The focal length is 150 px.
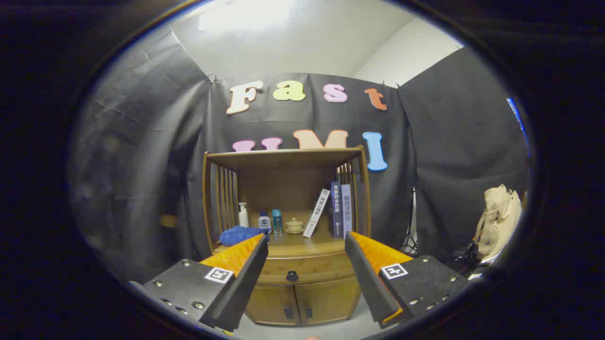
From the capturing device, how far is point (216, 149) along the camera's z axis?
0.864 m

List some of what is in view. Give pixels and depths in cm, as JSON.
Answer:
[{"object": "closed drawer", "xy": [302, 268], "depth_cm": 41.6}]

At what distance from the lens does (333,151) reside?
0.501 m

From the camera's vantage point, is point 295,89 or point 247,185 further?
point 295,89

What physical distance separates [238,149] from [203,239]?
67.1 centimetres

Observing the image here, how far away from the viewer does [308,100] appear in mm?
1010

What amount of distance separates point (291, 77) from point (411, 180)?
4.546 ft

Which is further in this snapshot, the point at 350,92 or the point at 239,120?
the point at 350,92

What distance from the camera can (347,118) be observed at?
100.3 centimetres

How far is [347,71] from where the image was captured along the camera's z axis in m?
2.153

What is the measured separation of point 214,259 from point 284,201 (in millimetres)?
710

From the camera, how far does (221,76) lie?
1100 mm

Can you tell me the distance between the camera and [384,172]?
37.61 inches

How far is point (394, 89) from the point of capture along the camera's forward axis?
116.7cm

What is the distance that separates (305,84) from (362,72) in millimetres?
1724

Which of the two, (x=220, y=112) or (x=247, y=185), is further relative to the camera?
(x=220, y=112)

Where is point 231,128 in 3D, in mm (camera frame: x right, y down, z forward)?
(-500, -370, 905)

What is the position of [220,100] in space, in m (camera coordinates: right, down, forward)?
(-0.671, -0.680, 0.937)
